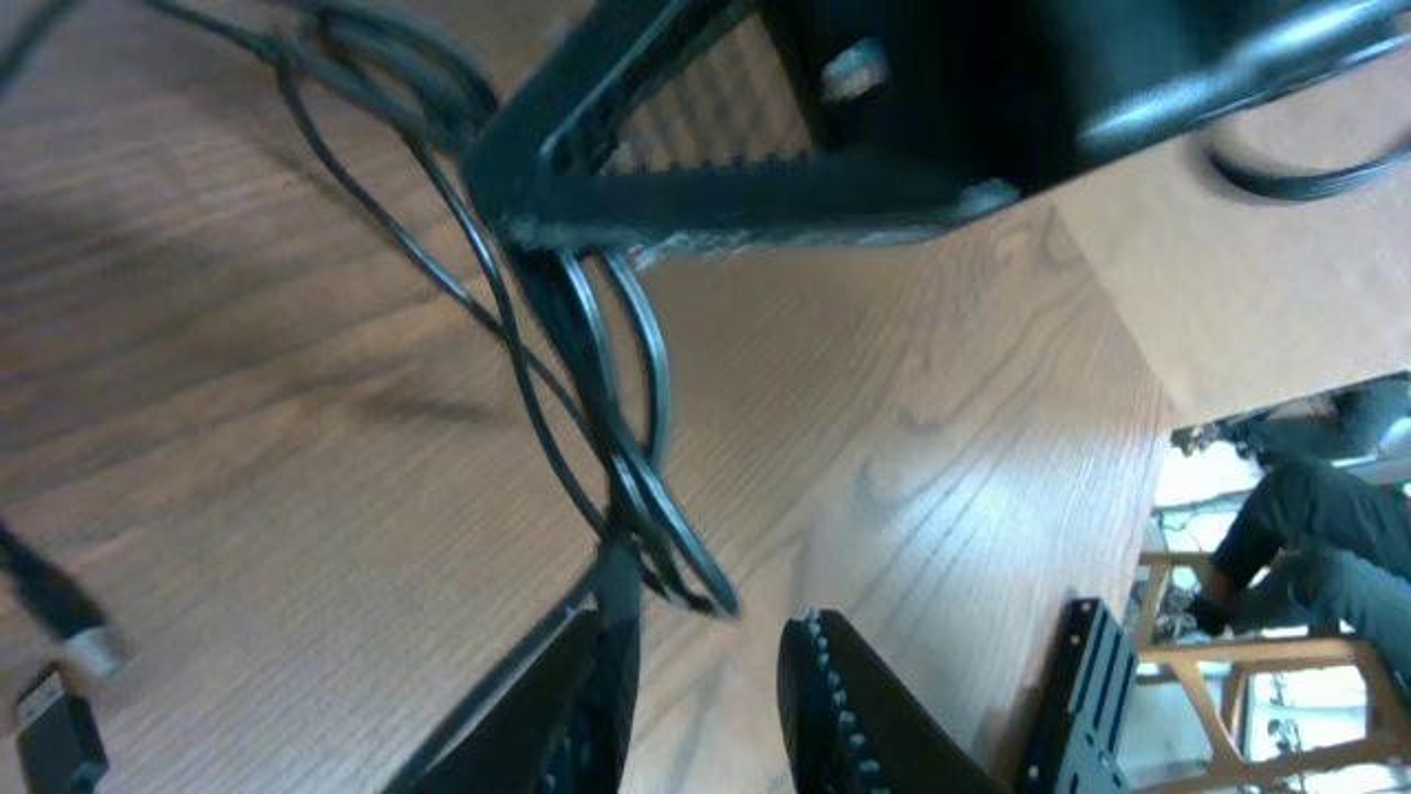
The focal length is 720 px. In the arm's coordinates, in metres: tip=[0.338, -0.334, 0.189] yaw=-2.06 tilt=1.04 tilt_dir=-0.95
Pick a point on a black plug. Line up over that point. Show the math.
Black plug: pixel (60, 746)
Where the gripper would land: (351, 690)
Error right in the image: about -0.070 m
Error up in the image: about -0.016 m
Image right, in the arm's axes = (cos(yaw), sin(yaw)) = (cos(-2.06), sin(-2.06)) = (-0.470, -0.883)
Image up, in the arm's axes = (-sin(yaw), cos(yaw)) = (0.883, -0.470)
Move = error right * image right + error up * image up = -0.070 * (-0.470, -0.883) + (-0.016) * (0.883, -0.470) = (0.019, 0.069) m
New position = tip + move = (0.338, -0.334) + (0.019, 0.069) = (0.357, -0.265) m
Distance to move = sqrt(0.019^2 + 0.069^2) = 0.072 m
Lined up before moving (within 0.02 m)? 0.072 >= 0.02, so no
